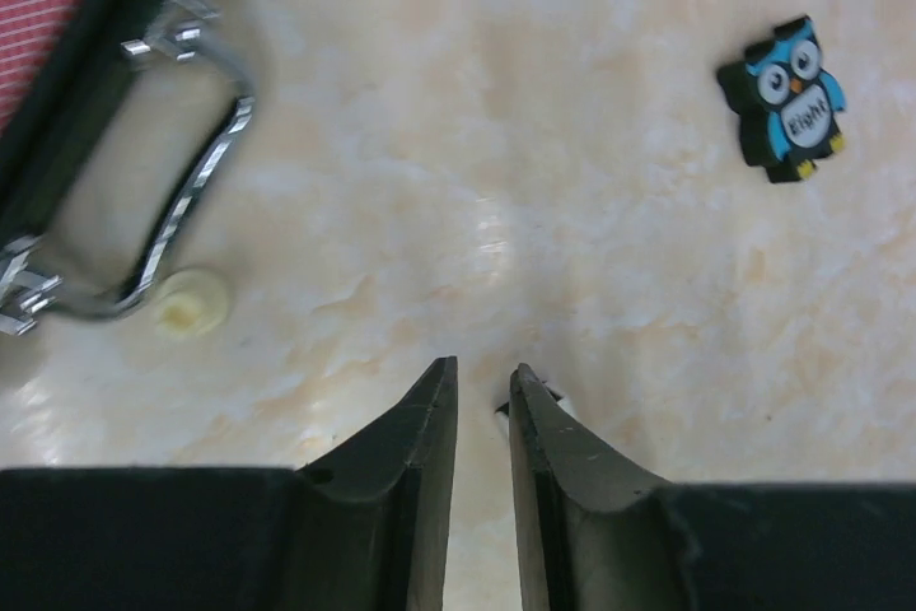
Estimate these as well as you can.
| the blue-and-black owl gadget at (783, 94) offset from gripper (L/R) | 14.6 centimeters to the right |
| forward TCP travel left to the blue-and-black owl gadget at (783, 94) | 16.6 centimeters |
